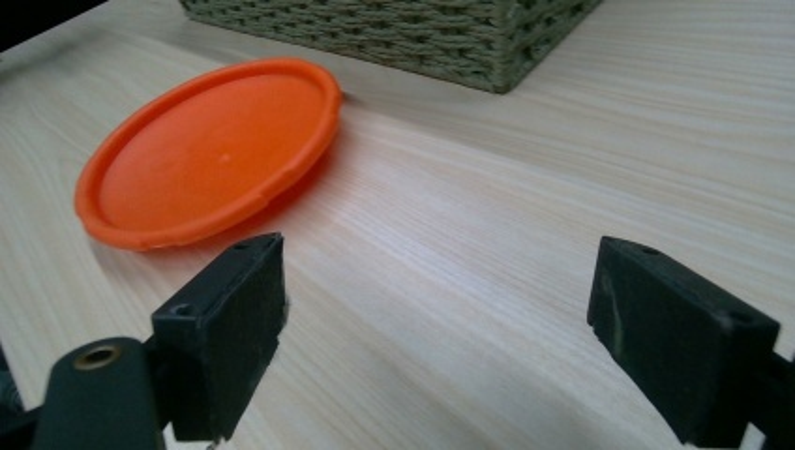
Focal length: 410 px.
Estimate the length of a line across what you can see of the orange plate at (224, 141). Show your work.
True span: about 14.2 cm
Opposite edges: (85, 224), (334, 82)
Span in pixels = sqrt((334 - 85)^2 + (224 - 82)^2) = 287 px
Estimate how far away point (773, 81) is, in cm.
18.1
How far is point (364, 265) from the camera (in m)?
0.167
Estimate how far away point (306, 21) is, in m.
0.293
